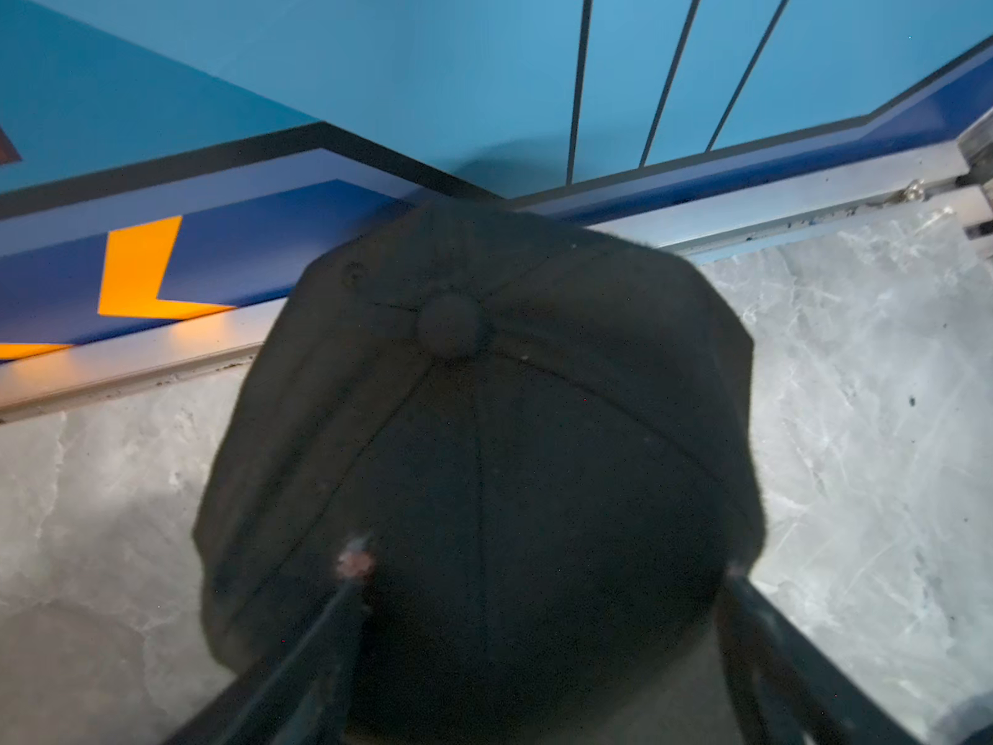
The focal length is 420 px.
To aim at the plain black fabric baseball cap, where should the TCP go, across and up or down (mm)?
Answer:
11 millimeters left, 42 millimeters up
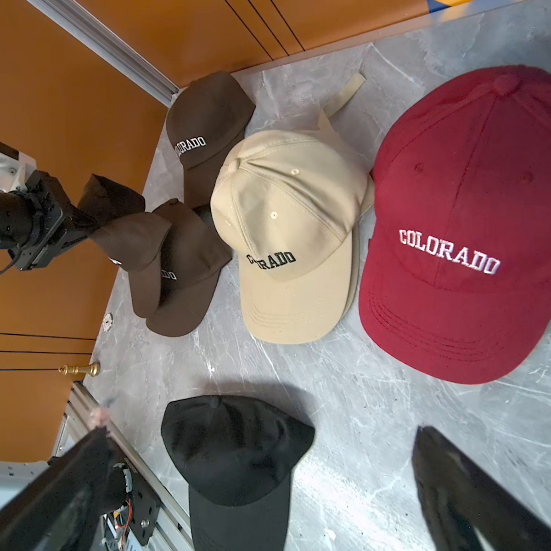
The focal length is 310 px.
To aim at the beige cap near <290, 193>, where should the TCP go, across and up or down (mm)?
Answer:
30 millimeters right, 5 millimeters up
